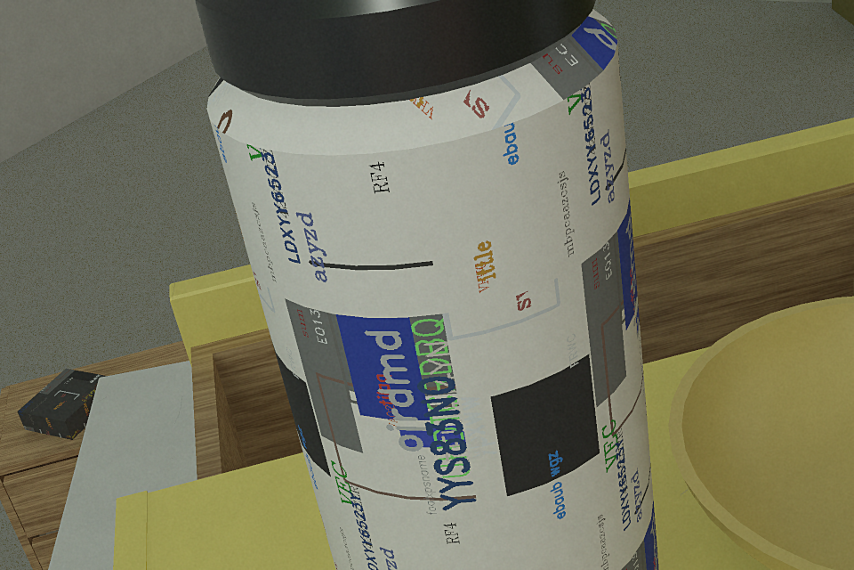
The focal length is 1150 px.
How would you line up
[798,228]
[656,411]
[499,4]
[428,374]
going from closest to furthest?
[499,4]
[428,374]
[656,411]
[798,228]

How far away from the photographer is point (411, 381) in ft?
0.565

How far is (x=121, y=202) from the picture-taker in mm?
3048

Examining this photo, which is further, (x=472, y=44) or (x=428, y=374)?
(x=428, y=374)

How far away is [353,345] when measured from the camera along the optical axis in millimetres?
172

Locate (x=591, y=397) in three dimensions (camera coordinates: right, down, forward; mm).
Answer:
(26, 18, 183)

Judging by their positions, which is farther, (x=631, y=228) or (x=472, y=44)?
(x=631, y=228)

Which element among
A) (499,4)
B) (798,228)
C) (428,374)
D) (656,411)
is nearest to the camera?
(499,4)

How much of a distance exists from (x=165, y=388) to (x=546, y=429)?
2.301 feet

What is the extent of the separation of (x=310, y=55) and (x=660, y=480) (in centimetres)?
17.2

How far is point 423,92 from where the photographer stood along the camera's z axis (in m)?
0.152

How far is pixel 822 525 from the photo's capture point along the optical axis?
10.12 inches

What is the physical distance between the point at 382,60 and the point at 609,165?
42mm

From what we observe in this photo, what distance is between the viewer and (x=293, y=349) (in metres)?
0.183

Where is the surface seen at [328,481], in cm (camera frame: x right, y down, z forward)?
(-1.7, 3.4, 19.7)

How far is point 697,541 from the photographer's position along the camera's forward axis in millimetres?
265

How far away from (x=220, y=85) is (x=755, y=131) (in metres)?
2.776

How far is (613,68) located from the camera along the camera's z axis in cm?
16.8

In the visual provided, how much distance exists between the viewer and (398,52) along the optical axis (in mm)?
147

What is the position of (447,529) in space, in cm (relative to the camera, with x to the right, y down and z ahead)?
(0.3, 4.0, 18.7)

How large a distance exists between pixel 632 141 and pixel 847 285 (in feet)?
8.010

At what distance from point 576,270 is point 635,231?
286 mm
